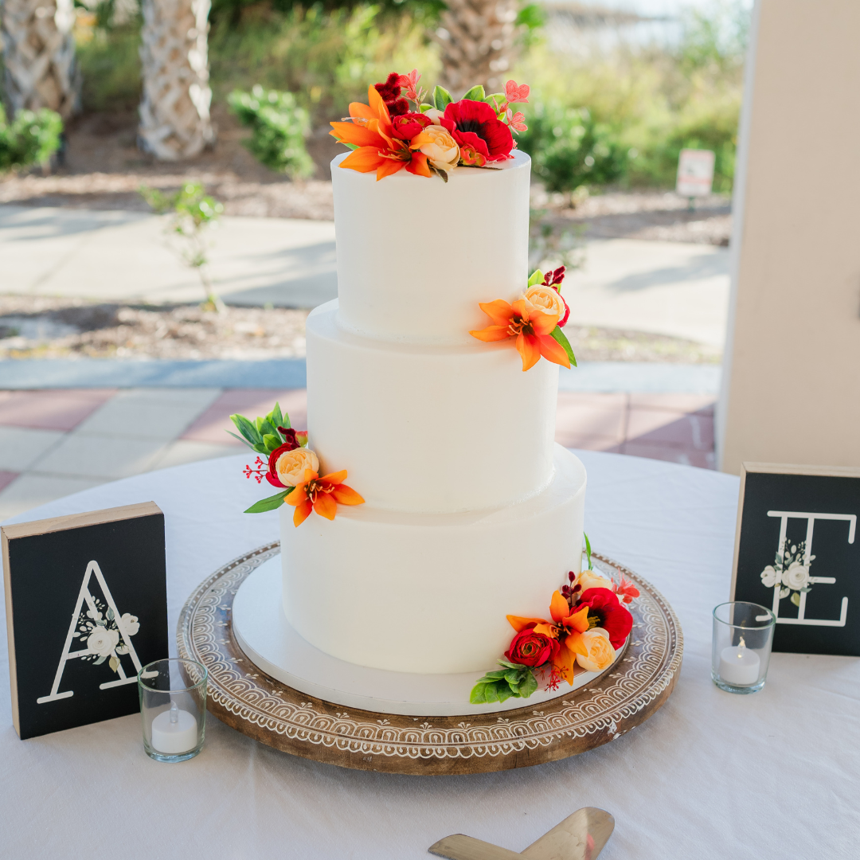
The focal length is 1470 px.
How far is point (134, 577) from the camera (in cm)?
117.2
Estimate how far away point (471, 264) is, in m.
1.118
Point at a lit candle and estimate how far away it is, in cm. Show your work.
Location: (173, 731)
Edge pixels: (168, 754), (175, 702)
Apparent span = sqrt((175 - 168)^2 + (754 - 702)^2) = 52 px
Physical span ≈ 3.9 cm
Depth = focal length * physical span / apparent span = 1470 * 3.9 / 52 = 110.2 cm
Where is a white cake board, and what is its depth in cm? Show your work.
Location: (345, 676)
Edge pixels: (232, 624), (569, 693)
Apparent span = sqrt((569 - 232)^2 + (693 - 624)^2) = 344 px
Physical span ≈ 27.3 cm
Depth = focal length * physical span / apparent span = 1470 * 27.3 / 344 = 116.7 cm
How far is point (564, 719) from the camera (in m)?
1.119
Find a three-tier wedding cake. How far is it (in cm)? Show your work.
Location: (428, 434)
Edge pixels: (428, 670), (431, 181)
Apparent span = sqrt((431 - 428)^2 + (670 - 181)^2) = 489 px
Physical span ≈ 38.2 cm
Depth = focal length * physical span / apparent span = 1470 * 38.2 / 489 = 114.8 cm
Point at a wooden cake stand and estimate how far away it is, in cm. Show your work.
Location: (428, 734)
Edge pixels: (181, 655), (662, 703)
Apparent span = sqrt((662 - 181)^2 + (703 - 655)^2) = 483 px
Physical span ≈ 36.9 cm
Depth = focal length * physical span / apparent span = 1470 * 36.9 / 483 = 112.3 cm
